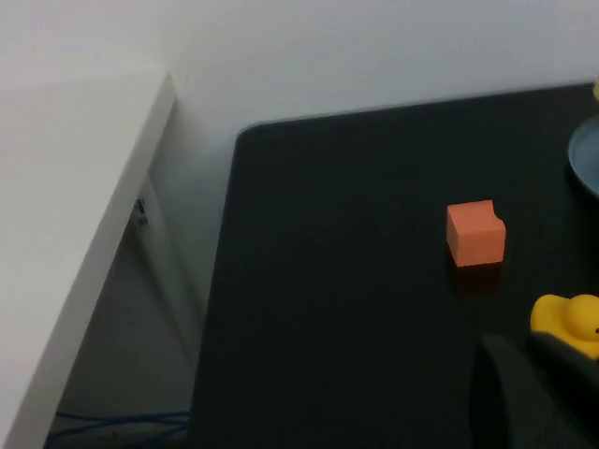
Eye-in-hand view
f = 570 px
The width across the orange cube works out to 4.6 cm.
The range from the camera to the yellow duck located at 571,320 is 36.8 cm.
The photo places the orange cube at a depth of 43.7 cm.
